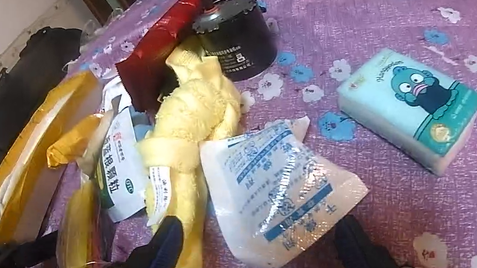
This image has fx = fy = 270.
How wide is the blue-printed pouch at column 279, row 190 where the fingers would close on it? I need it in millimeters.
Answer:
60 millimeters
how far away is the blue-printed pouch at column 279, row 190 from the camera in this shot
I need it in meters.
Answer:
0.121 meters
